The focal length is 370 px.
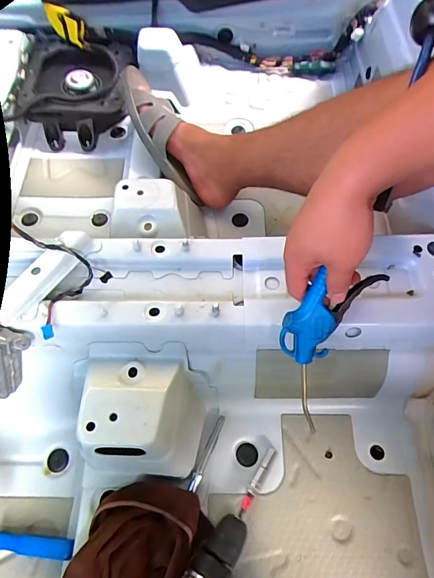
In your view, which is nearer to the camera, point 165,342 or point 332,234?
point 332,234

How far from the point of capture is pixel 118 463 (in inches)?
19.03

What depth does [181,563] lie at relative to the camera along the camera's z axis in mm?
437

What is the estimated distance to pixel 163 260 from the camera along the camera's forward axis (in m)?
0.500

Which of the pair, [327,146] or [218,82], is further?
[218,82]

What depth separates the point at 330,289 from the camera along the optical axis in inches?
15.12

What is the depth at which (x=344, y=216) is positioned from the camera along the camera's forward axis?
0.321 meters

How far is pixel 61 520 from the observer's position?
49.2 centimetres

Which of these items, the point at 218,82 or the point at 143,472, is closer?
the point at 143,472

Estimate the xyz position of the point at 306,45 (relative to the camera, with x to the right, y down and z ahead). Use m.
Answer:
(0.214, -0.583, 0.893)

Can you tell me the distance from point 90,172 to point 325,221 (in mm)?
599

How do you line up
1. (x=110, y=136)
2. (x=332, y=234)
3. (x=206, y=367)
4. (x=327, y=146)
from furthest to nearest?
1. (x=110, y=136)
2. (x=206, y=367)
3. (x=327, y=146)
4. (x=332, y=234)

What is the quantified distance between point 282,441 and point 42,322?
0.358 metres

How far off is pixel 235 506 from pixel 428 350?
12.61 inches

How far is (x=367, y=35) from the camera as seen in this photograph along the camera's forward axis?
800 mm

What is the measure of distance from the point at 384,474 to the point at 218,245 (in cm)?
38.1

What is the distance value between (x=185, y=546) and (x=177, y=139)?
0.612 meters

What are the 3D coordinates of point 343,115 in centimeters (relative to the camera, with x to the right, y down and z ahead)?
(14.7, -20.2, 43.5)

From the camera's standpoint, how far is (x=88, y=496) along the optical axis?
1.551 ft

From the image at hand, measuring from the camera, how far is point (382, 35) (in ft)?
2.260

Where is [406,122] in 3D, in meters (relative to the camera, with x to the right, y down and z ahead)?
(0.145, -0.128, 0.285)

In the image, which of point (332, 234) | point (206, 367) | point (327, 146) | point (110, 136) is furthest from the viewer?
point (110, 136)

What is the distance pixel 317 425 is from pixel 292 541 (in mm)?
148
